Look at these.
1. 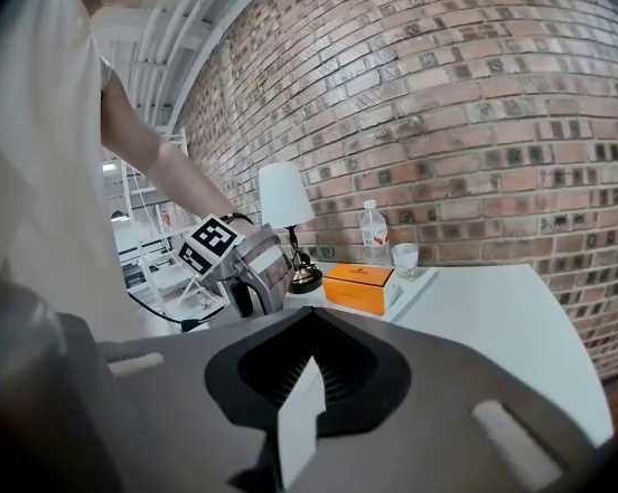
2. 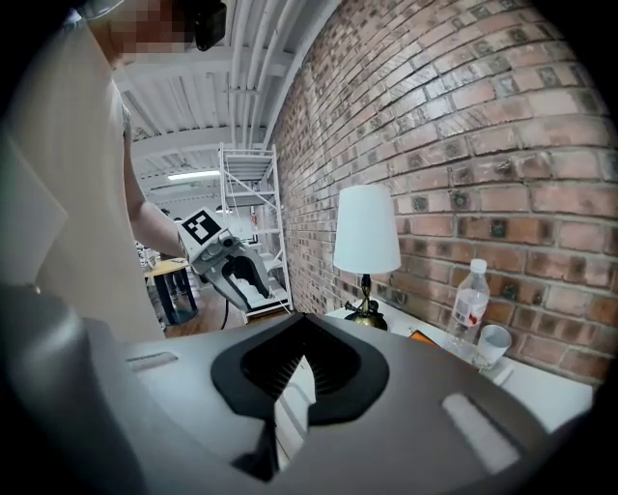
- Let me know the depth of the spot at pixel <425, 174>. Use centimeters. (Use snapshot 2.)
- 33.0 cm.
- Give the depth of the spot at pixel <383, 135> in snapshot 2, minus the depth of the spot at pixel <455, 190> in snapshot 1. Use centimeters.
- 8.4 cm.
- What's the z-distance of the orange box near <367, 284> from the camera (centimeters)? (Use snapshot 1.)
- 35.8 cm.
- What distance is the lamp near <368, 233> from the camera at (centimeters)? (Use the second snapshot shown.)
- 30.5 cm.
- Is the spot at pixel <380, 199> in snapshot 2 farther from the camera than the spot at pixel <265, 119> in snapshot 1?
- No.
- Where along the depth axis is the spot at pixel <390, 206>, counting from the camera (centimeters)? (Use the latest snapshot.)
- 30.8 cm.
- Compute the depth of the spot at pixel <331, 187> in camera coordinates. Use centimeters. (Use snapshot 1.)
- 59.4 cm.
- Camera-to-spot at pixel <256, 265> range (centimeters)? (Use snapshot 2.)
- 26.7 cm.
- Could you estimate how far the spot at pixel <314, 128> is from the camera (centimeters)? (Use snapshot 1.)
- 55.7 cm.
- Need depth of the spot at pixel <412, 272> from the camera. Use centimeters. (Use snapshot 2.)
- 40.7 cm.
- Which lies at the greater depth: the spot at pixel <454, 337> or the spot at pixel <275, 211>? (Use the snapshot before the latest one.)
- The spot at pixel <275, 211>.
